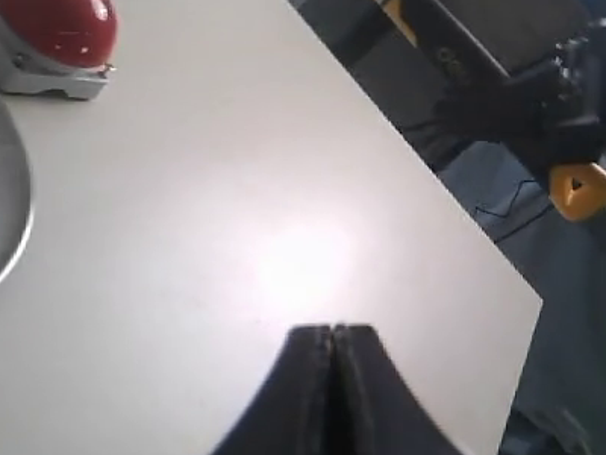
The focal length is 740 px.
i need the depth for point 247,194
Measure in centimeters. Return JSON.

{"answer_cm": 63}

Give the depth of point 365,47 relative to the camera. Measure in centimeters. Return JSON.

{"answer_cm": 249}

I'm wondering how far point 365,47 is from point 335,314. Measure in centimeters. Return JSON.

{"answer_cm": 201}

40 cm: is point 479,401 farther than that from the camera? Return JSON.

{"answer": true}

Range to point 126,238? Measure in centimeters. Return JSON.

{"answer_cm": 50}

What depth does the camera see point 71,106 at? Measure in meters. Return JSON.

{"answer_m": 0.54}

